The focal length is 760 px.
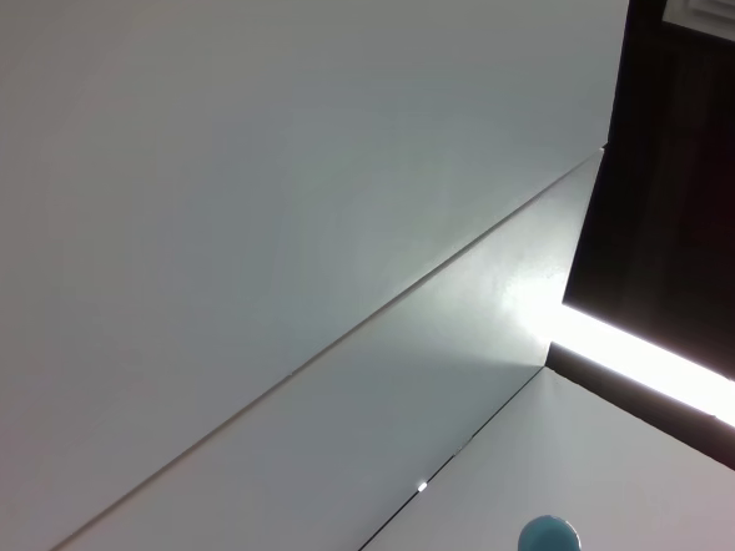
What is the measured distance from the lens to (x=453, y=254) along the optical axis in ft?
2.61

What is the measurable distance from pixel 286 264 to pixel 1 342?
0.22m

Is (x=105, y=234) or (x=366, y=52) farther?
(x=366, y=52)

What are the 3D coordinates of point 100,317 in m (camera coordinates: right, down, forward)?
(-0.164, 0.026, 0.469)

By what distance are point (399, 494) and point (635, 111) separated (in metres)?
2.31

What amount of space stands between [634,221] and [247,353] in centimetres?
277.1

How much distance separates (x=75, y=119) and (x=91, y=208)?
54 millimetres

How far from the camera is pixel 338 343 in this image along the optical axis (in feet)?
2.27

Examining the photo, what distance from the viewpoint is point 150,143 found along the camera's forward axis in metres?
0.45

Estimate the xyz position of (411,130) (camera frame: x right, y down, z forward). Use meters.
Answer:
(0.037, -0.123, 0.642)

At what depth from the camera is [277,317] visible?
605mm

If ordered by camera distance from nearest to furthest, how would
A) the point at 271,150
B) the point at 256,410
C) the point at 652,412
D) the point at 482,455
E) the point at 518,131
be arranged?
the point at 271,150 < the point at 256,410 < the point at 518,131 < the point at 482,455 < the point at 652,412

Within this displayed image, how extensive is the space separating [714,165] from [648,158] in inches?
9.69

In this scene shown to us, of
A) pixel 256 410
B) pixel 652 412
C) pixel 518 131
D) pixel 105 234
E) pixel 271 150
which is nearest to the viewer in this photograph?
pixel 105 234

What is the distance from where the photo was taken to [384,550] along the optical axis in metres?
0.95

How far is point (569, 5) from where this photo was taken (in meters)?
0.77

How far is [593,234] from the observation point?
3264 mm

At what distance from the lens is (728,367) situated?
3127 millimetres

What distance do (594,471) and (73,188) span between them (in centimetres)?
84.4

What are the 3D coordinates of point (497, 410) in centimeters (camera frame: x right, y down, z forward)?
(19.4, 20.3, 114.0)

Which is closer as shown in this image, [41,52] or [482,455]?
[41,52]

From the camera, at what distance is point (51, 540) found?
515mm

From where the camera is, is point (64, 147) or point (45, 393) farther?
point (45, 393)
